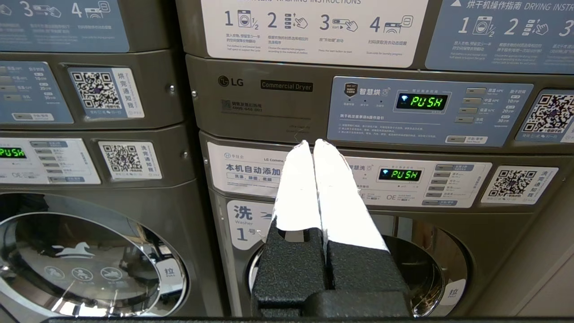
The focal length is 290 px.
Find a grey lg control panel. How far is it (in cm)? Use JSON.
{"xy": [359, 108], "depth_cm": 43.0}
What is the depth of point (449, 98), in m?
0.415
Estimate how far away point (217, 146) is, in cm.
50.4
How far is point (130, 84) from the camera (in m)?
0.461
